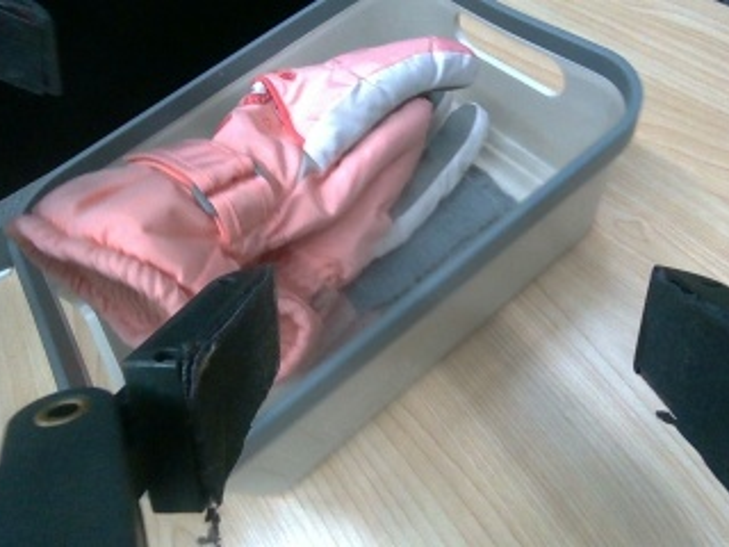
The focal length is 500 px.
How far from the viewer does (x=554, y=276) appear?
261mm

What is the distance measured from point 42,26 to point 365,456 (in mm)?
205

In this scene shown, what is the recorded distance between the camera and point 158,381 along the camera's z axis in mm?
65

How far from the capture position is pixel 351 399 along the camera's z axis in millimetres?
209

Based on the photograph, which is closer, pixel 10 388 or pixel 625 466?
pixel 625 466

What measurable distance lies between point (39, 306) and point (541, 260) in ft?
0.752

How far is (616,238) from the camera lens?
263mm

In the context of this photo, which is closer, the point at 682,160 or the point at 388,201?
the point at 388,201

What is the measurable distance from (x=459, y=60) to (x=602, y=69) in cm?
6.5

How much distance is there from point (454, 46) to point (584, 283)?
0.136m

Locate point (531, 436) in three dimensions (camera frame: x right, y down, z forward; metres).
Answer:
(0.078, 0.076, 0.224)

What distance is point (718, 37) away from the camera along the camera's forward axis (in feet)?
1.032

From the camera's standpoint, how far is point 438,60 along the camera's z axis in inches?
8.51

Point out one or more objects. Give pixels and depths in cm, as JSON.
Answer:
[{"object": "bin", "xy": [609, 92], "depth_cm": 21.8}, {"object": "gloves", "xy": [301, 172], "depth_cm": 18.7}]

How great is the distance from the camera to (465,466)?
226mm

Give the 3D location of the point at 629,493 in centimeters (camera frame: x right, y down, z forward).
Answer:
(11.4, 9.4, 20.2)

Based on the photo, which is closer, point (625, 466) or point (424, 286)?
point (424, 286)

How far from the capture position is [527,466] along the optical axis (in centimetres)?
21.9
